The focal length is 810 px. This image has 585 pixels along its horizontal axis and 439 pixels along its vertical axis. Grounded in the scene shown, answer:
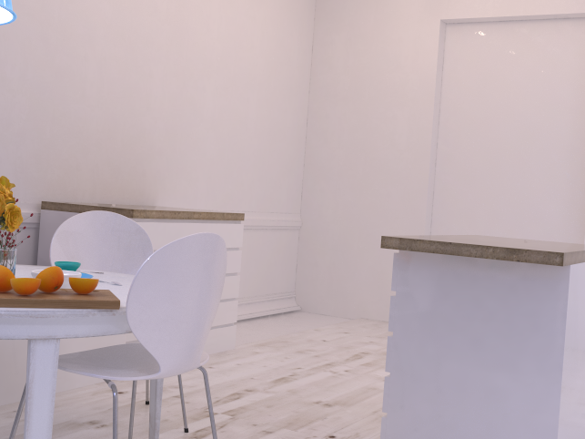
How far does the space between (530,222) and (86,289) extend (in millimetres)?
4687

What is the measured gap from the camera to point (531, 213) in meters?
6.21

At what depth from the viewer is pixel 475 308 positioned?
293 cm

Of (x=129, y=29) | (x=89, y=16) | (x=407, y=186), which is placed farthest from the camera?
(x=407, y=186)

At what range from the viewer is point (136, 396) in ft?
12.2

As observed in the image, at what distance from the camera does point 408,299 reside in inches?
120

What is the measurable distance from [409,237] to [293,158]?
12.9 feet

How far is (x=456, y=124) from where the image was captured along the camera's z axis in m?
6.52

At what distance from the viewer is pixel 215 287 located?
7.80 feet

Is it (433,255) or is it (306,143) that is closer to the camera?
(433,255)

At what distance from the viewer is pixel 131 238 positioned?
353 centimetres

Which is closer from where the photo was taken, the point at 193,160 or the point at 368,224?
the point at 193,160

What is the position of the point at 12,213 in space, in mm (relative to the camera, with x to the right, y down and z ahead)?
(-760, -16, 2196)

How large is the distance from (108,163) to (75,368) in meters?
2.85

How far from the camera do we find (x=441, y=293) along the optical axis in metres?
2.99

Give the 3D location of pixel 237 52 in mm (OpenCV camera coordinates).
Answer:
(-409, -1253, 6038)

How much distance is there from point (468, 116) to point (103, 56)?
304cm

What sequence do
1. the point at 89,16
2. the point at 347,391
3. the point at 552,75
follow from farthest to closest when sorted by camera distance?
the point at 552,75, the point at 89,16, the point at 347,391

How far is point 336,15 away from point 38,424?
5.44m

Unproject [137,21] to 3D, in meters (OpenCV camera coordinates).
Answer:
(-0.97, -1.24, 5.05)

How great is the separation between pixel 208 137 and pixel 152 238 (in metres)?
1.70

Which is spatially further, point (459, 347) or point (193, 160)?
point (193, 160)

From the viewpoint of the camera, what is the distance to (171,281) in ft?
7.23
